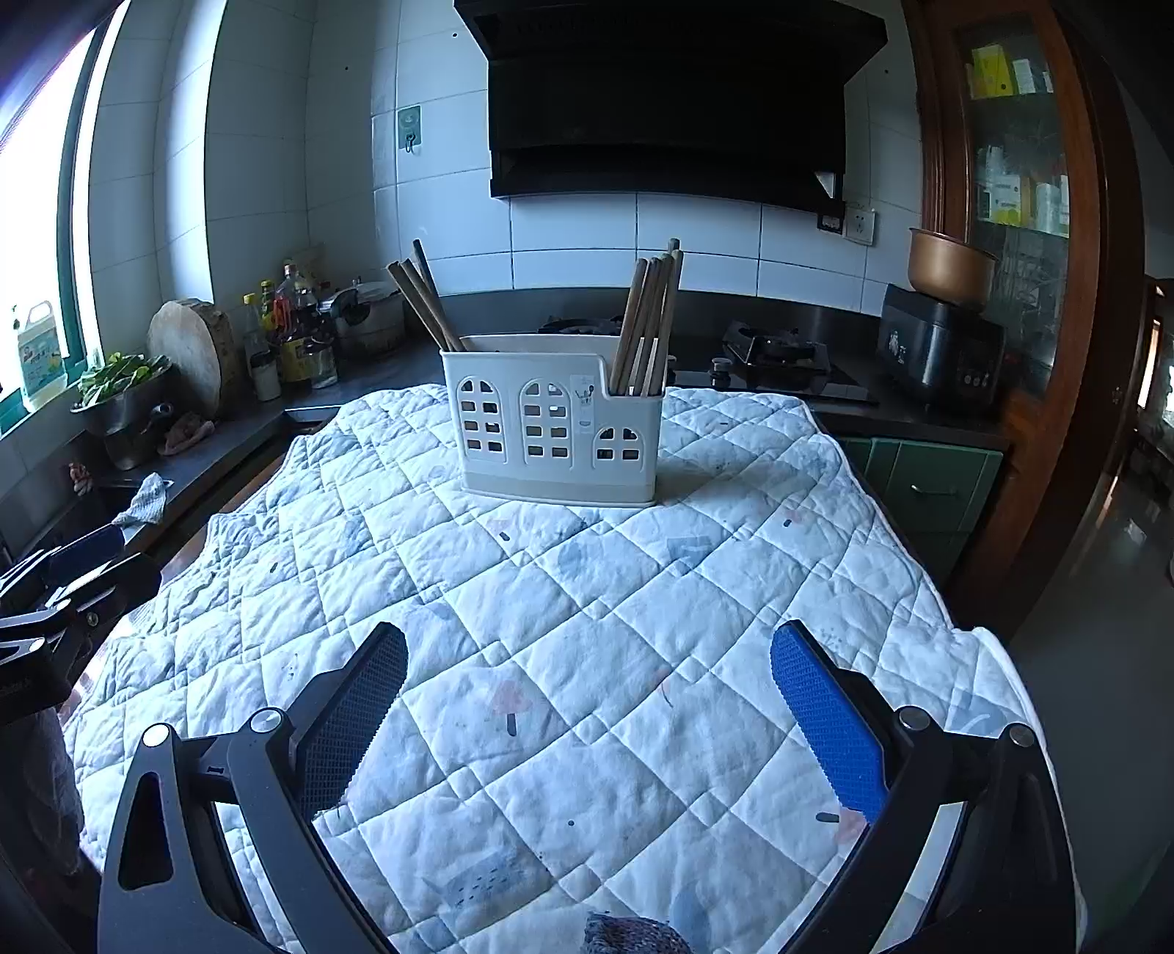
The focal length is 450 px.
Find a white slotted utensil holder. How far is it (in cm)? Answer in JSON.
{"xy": [544, 432], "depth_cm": 38.9}
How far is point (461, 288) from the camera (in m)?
1.133
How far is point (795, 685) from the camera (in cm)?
9.4
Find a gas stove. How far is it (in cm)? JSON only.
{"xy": [752, 359], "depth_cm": 87.2}
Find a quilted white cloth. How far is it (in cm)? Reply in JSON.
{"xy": [588, 740], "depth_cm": 22.6}
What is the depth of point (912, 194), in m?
0.813
